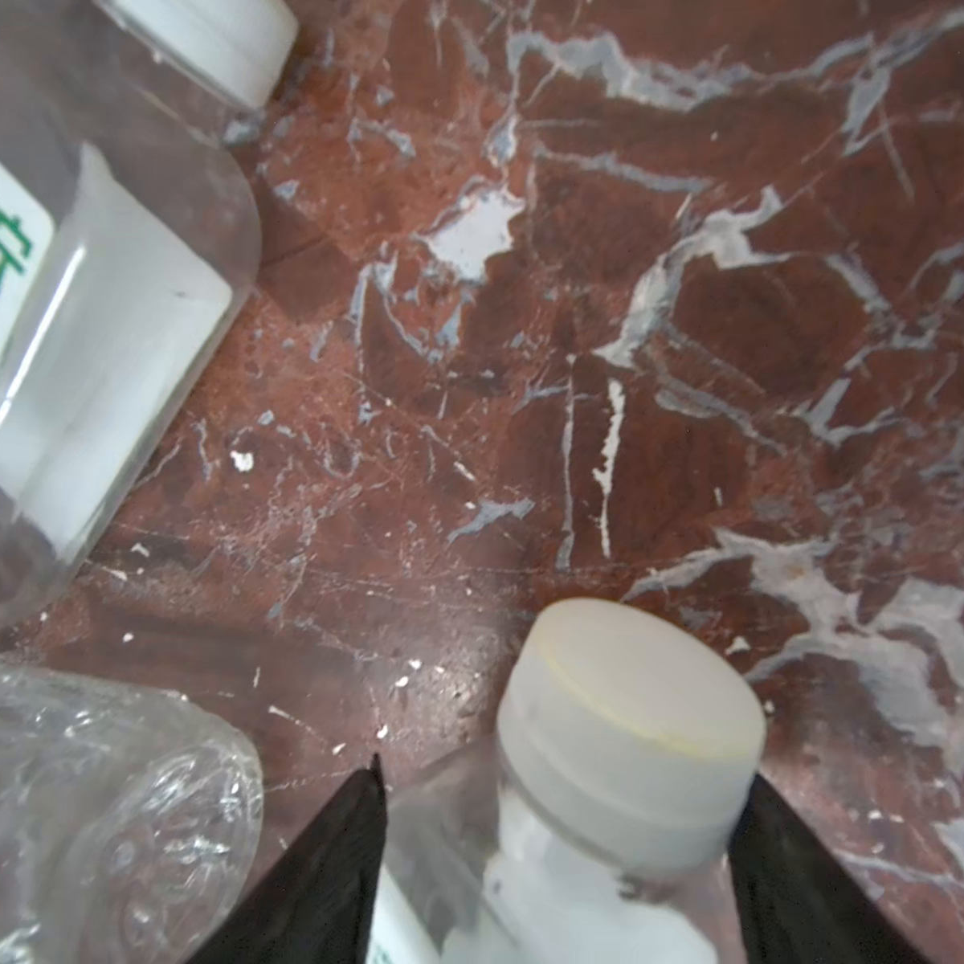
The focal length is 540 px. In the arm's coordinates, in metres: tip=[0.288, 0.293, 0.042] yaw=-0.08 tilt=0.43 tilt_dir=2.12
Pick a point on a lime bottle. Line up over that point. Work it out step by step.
Lime bottle: at (30, 238)
Where the gripper would land: (578, 701)
Gap right in the picture ≈ -0.082 m
Gap up in the picture ≈ 0.089 m
Picture right, in the arm's axes = (cos(yaw), sin(yaw)) = (cos(-0.08), sin(-0.08)) = (0.997, -0.080)
Picture up, in the arm's axes = (-sin(yaw), cos(yaw)) = (0.080, 0.997)
Move = gap right * picture right + gap up * picture up = -0.082 * (0.997, -0.080) + 0.089 * (0.080, 0.997) = (-0.075, 0.095) m
New position = tip + move = (0.288, 0.293) + (-0.075, 0.095) = (0.213, 0.388) m
Distance to move = sqrt((-0.075)^2 + 0.095^2) = 0.121 m
Lined up before moving (within 0.02 m)? 0.121 >= 0.02, so no
